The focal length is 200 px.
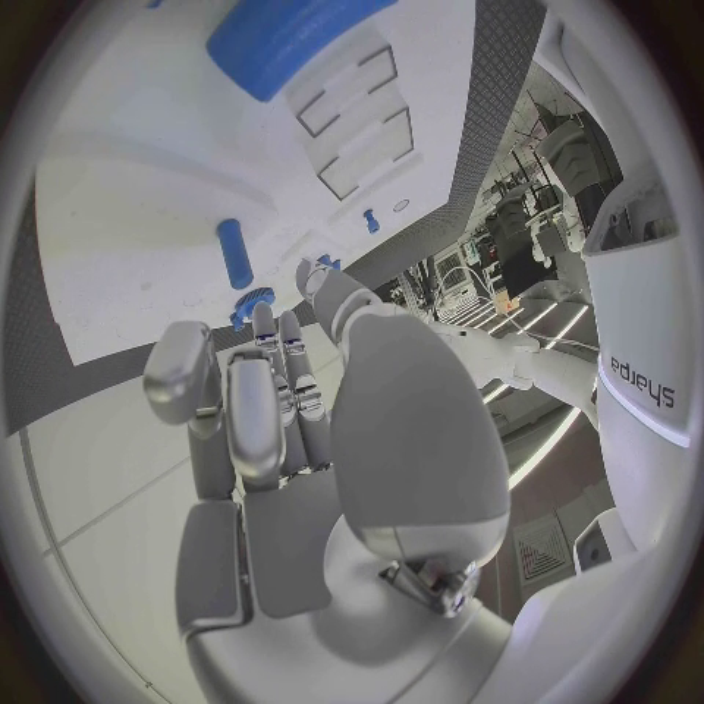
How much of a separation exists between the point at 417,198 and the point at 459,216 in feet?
0.777

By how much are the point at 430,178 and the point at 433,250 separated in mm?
430

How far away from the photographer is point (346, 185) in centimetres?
12.8

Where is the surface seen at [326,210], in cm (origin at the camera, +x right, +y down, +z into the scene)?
(-1.8, -10.8, 16.9)

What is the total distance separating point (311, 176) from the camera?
0.123 meters

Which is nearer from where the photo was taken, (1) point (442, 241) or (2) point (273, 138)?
(2) point (273, 138)

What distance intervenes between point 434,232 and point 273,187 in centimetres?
40.7

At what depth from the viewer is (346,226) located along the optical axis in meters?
0.210

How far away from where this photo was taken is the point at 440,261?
251.1 cm

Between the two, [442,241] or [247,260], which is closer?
[247,260]

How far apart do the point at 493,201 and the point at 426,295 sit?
2.164 metres

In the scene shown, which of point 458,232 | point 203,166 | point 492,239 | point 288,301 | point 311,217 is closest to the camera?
point 203,166

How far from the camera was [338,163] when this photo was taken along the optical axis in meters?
0.106

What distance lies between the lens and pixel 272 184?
11.2cm

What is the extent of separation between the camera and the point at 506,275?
2150mm

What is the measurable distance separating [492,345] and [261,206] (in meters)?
0.450

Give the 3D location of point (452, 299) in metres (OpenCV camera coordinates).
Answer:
(1.695, -0.644, 2.779)

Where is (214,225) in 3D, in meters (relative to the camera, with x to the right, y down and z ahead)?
(-0.092, -0.072, 0.110)

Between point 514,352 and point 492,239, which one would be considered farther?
point 492,239

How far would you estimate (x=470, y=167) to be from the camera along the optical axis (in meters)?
0.188

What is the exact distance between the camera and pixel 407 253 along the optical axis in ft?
1.514

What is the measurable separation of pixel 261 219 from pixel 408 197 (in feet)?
0.560

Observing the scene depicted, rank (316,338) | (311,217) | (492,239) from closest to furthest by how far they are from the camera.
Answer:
(311,217) < (316,338) < (492,239)
